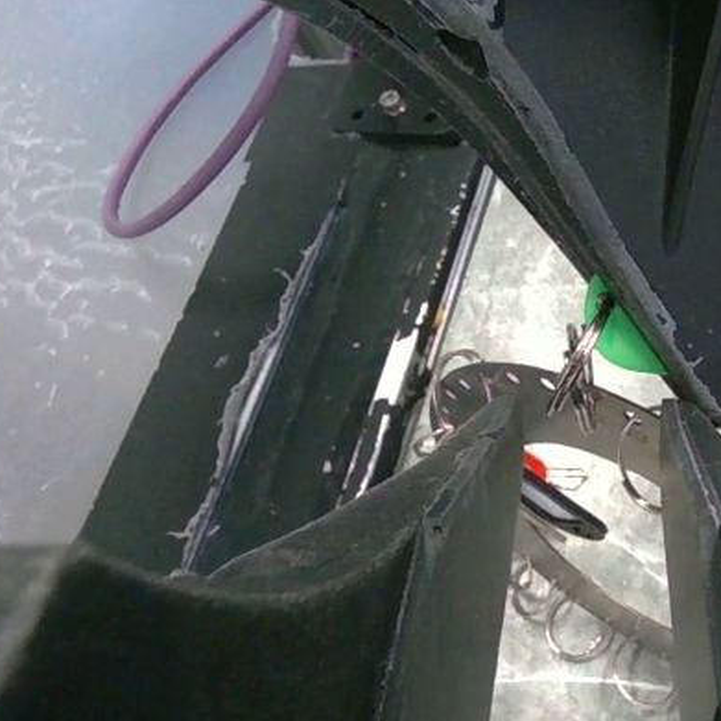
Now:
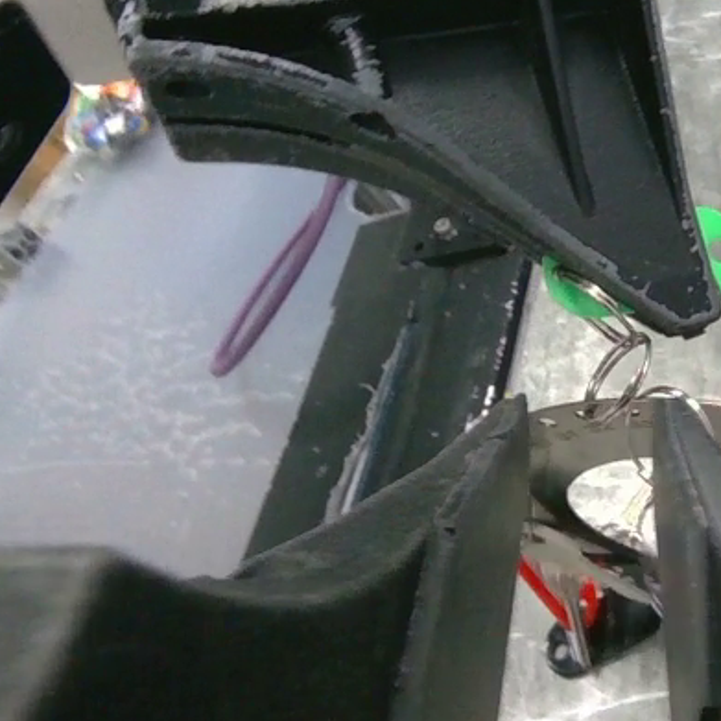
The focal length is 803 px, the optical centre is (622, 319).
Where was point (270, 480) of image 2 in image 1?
[158, 357]
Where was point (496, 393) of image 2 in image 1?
[430, 313]
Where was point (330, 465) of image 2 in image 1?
[233, 357]
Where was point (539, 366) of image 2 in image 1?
[481, 291]
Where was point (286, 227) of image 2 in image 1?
[200, 45]
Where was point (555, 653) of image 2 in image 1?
hidden
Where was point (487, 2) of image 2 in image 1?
moved
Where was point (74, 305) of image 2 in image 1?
out of view
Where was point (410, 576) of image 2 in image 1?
on the gripper
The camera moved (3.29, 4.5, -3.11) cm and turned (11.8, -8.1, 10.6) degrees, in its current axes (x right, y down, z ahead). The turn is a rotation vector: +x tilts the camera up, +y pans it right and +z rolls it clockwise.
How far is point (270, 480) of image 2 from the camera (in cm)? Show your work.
Match in image 1: (158, 357)
Lens distortion: small
Corrected for the turn = (158, 357) rotated by (-11.8, 8.1, -10.6) degrees = (312, 591)
Disparity in y = 591 - 480 = 111 px
Pixels from centre = 591 - 319 = 272 px
Depth = (focal length * move down - pixels from centre * move ahead) / disparity = (803 * 4.5 - 272 * (-3.11)) / 111 = (3613.5 - (-845.92)) / 111 = 4459.42 / 111 = 40.2 cm
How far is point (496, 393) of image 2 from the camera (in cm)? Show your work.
Match in image 1: (430, 313)
Lens distortion: small
Corrected for the turn = (430, 313) rotated by (-11.8, 8.1, -10.6) degrees = (561, 503)
Disparity in y = 503 - 393 = 110 px
Pixels from centre = 503 - 319 = 184 px
Depth = (focal length * move down - pixels from centre * move ahead) / disparity = (803 * 4.5 - 184 * (-3.11)) / 110 = (3613.5 - (-572.24)) / 110 = 4185.74 / 110 = 38.1 cm
